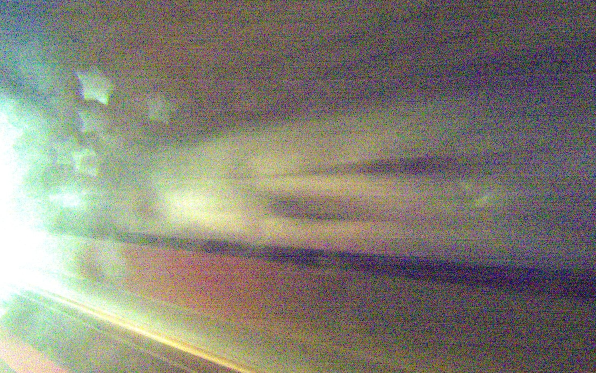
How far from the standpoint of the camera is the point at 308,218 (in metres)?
3.98

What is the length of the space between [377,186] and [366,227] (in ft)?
1.16

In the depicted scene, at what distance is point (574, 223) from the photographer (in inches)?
104

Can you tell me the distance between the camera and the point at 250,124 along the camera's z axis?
439 cm

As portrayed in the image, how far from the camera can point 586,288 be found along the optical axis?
8.46 ft

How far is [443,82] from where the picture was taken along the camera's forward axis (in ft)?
10.2

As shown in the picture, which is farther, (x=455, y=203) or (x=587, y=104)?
(x=455, y=203)

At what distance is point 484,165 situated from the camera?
2956mm

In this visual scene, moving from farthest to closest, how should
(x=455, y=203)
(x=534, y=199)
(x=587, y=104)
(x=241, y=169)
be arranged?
(x=241, y=169) → (x=455, y=203) → (x=534, y=199) → (x=587, y=104)

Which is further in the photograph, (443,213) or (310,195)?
(310,195)

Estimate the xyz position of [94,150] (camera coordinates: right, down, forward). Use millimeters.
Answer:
(-3481, -603, 6647)

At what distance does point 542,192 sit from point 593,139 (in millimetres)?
418

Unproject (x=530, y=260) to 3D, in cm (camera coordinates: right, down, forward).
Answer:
(160, 49, 283)

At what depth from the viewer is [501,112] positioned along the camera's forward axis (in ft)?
9.44

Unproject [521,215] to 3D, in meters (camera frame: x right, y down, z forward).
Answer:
(1.52, 0.19, 2.81)

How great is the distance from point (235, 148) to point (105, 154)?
309cm

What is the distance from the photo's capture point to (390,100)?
3.38 meters

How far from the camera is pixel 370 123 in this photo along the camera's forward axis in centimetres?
349

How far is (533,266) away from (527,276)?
0.08 m

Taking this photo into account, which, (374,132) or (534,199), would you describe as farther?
(374,132)

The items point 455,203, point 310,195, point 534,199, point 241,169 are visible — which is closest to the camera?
point 534,199

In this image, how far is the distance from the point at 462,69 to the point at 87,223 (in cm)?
654

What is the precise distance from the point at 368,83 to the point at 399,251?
4.64 feet
